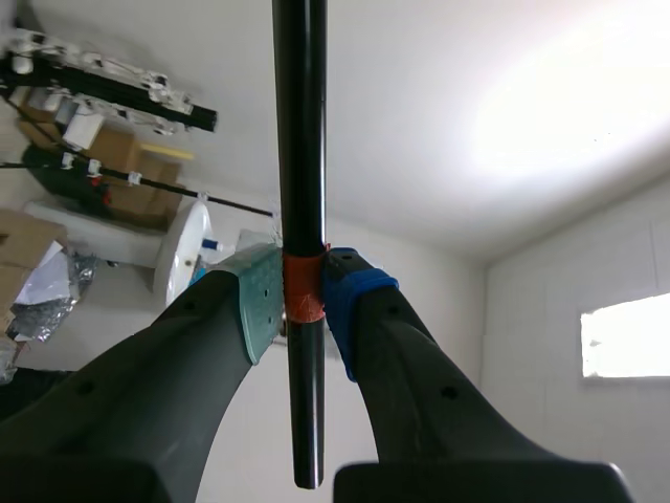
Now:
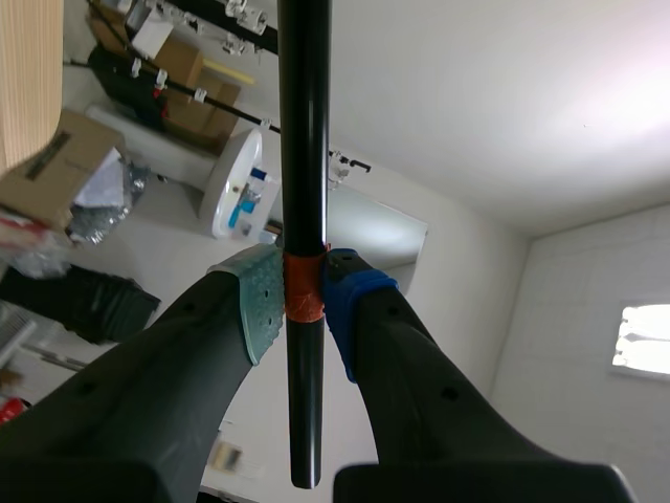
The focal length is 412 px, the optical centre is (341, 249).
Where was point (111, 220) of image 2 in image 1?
[58, 314]
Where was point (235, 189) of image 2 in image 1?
[187, 263]
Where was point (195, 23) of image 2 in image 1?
[123, 112]
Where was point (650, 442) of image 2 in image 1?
[631, 446]
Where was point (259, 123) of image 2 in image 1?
[196, 196]
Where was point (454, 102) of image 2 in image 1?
[382, 149]
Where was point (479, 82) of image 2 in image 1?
[400, 128]
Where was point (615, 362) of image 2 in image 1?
[584, 372]
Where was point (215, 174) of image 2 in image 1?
[163, 251]
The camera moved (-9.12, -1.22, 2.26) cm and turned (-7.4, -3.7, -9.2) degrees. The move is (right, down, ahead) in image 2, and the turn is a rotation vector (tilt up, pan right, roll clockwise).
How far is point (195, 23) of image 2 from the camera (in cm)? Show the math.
Match in image 1: (123, 112)
Lens distortion: small
Without the rotation = (123, 112) rotated by (7.4, 3.7, 9.2) degrees = (174, 23)
Shift in x = 174 - 195 = -21 px
Pixels from centre = 174 - 341 = -167 px
Depth = (focal length * move right - pixels from centre * move ahead) / shift = (412 * (-9.12) - (-167) * 2.26) / (-21) = (-3757.44 - (-377.42)) / (-21) = -3380.02 / (-21) = 161.0 cm
